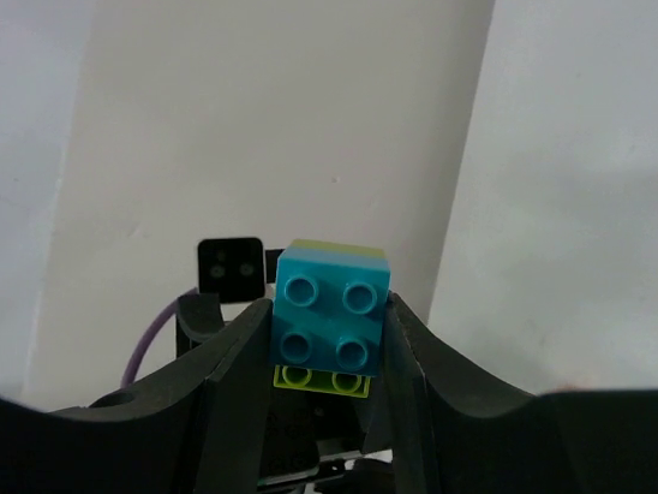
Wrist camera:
In this picture, how far from the camera is the spot at pixel (378, 103)?

approximately 0.716 meters

In this picture, how far from the camera is the spot at pixel (431, 93)?

approximately 0.725 meters

In this picture, how far from the camera is the spot at pixel (82, 278)?

approximately 0.686 meters

In this picture, how far from the camera is the spot at pixel (652, 287)?

approximately 0.293 meters

In this picture, how far from the camera is the spot at pixel (354, 297)?

approximately 0.129 meters

In this picture, how far from the camera is the spot at pixel (380, 227)?

approximately 0.738 meters

Measure the spot at pixel (380, 227) to the spot at pixel (82, 278), straight line.

approximately 0.441 meters

I'd like the distance from the camera to the spot at pixel (376, 161).

approximately 0.726 meters

